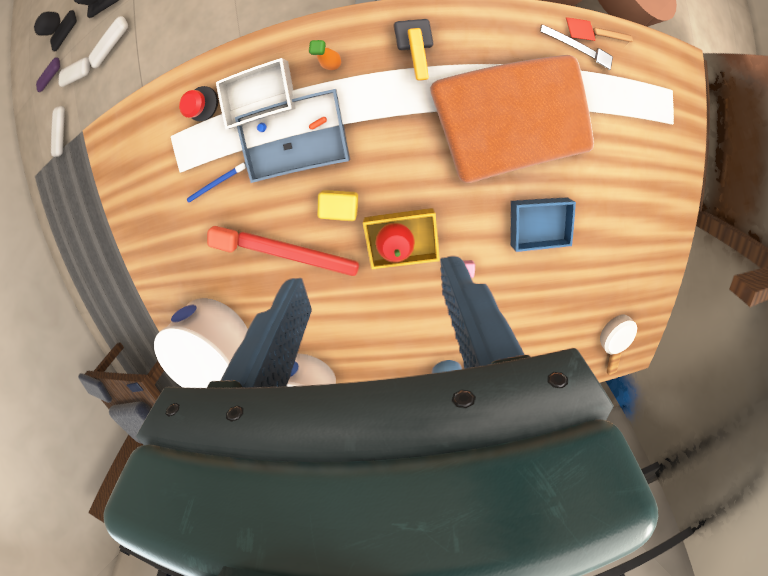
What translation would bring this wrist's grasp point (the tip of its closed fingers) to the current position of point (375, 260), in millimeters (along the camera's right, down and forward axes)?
(-9, -45, 365)

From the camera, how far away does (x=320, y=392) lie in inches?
2.55

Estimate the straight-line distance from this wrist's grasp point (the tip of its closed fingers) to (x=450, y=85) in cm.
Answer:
34.0

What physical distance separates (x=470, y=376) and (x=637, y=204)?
63.3 centimetres

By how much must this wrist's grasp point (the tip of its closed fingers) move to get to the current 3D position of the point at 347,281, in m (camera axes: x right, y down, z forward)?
(-0.059, -0.010, 0.391)

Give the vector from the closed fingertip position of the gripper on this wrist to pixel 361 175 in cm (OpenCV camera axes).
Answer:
(-2.9, -17.0, 29.7)

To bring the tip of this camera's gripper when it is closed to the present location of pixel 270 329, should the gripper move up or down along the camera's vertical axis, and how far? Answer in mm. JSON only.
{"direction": "down", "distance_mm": 18}

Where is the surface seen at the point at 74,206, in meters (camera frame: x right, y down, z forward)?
(-1.851, -0.487, 1.141)

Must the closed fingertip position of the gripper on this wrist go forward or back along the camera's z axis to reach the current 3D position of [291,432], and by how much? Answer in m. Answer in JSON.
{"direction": "back", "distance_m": 0.097}

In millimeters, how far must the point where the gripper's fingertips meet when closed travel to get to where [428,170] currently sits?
348

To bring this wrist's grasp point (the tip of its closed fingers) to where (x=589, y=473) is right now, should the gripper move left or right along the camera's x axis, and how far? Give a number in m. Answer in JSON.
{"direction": "right", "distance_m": 0.039}

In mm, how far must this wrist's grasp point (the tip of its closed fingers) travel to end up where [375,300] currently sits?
411

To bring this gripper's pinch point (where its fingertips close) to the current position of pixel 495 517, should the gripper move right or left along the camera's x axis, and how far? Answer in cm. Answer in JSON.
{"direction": "right", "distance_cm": 2.2}

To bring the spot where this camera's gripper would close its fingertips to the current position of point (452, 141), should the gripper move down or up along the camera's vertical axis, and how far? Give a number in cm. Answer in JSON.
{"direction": "up", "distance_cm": 20.2}

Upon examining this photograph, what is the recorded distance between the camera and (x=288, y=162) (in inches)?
17.13

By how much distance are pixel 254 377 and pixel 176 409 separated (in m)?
0.030

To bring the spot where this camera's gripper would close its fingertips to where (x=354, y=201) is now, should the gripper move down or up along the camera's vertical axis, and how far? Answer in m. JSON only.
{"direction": "up", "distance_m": 0.126}

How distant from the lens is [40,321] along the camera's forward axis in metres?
1.187

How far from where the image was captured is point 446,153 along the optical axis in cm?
42.9

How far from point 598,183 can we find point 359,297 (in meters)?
0.484
